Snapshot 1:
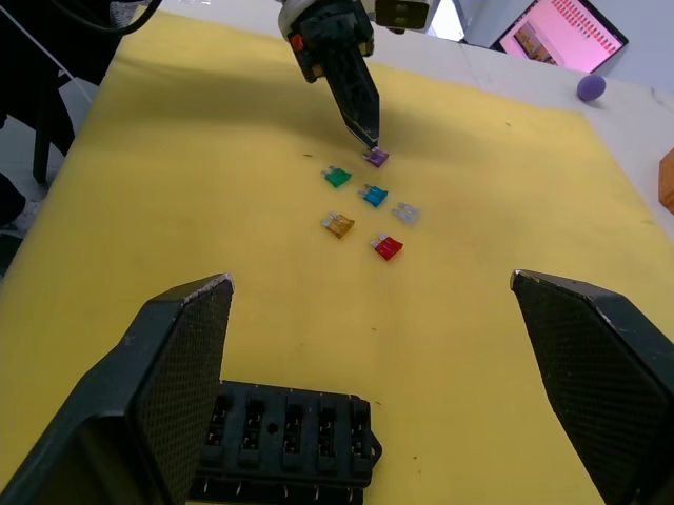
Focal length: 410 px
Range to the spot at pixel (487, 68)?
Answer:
Approximately 54.0 centimetres
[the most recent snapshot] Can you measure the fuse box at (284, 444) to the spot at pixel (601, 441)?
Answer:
Approximately 13.0 centimetres
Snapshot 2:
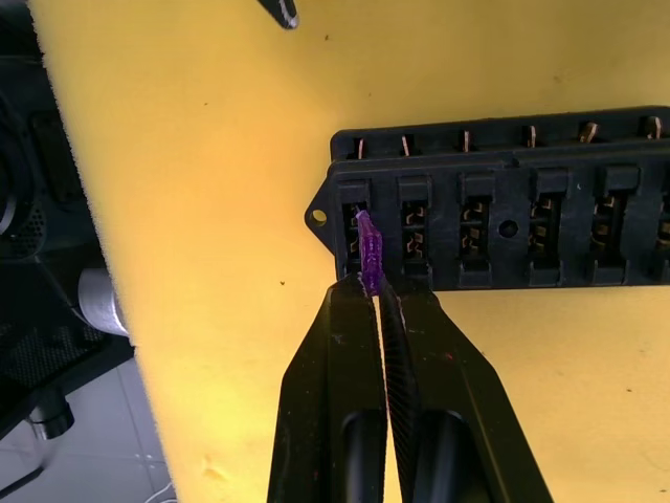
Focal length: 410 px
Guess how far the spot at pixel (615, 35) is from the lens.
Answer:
Approximately 10.0 centimetres
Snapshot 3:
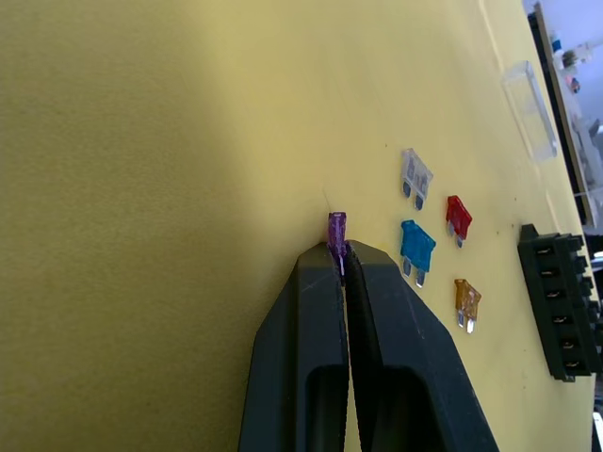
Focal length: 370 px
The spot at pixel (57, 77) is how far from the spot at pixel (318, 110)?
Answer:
Approximately 6.9 centimetres
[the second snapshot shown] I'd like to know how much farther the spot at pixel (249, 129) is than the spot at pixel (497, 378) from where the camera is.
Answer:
Approximately 5.7 centimetres
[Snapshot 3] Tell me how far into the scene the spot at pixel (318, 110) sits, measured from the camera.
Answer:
Approximately 11.3 centimetres
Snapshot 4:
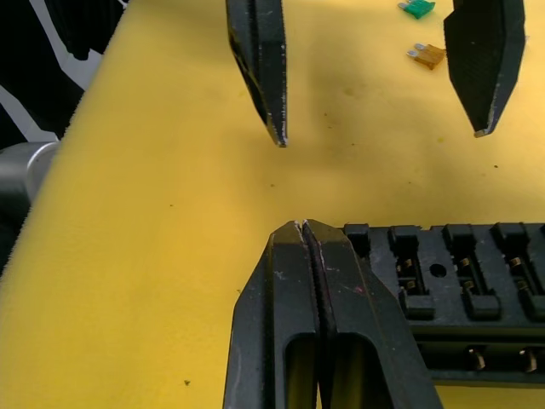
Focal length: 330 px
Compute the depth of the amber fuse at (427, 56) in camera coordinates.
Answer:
Approximately 17.3 centimetres
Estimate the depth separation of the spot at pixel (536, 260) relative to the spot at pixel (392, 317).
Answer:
Approximately 3.0 centimetres
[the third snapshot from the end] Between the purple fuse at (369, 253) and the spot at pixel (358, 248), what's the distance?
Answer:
Approximately 0.9 centimetres
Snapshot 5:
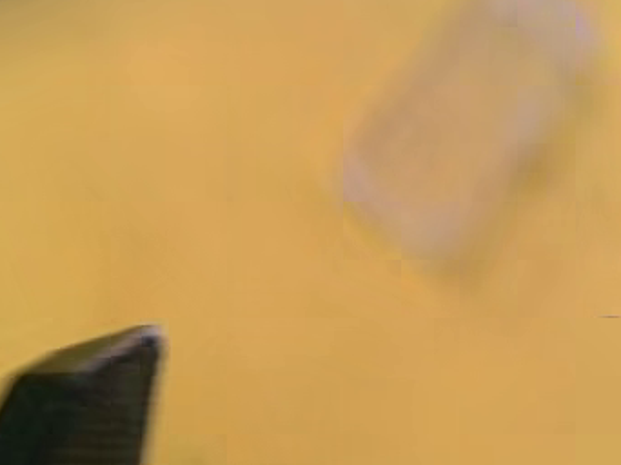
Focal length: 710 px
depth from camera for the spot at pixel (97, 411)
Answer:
Approximately 7.6 centimetres
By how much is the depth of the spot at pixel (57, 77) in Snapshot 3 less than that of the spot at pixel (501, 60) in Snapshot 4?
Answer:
3.9 centimetres
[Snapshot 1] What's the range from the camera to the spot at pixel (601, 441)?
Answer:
Approximately 7.0 centimetres
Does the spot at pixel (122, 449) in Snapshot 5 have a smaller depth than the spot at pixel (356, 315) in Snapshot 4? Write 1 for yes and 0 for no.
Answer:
0
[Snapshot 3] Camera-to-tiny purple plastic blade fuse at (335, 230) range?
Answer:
Approximately 9.9 centimetres
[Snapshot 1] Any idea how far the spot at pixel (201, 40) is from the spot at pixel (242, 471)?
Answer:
Approximately 36.2 centimetres
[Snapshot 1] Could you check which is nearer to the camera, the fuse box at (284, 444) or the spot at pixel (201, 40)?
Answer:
The fuse box at (284, 444)
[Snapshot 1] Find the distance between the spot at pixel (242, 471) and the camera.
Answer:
Approximately 15.9 centimetres
